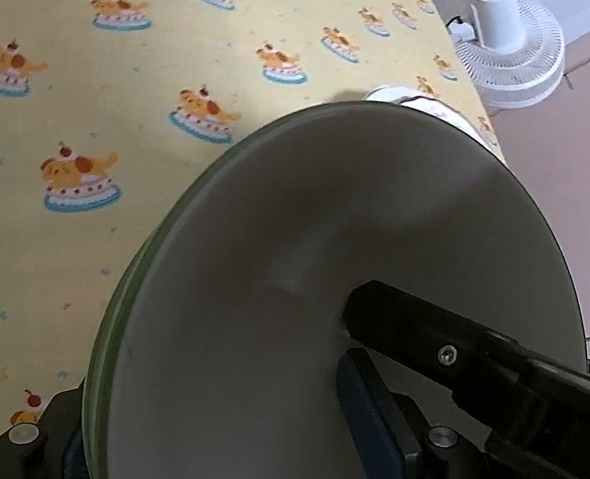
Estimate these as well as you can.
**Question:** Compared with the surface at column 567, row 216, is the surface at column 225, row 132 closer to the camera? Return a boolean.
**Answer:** True

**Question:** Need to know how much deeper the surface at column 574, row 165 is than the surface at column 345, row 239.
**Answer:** 899 millimetres.

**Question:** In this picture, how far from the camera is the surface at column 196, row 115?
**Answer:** 224 millimetres.

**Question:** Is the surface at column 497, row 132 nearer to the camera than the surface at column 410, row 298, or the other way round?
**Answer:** The surface at column 410, row 298.

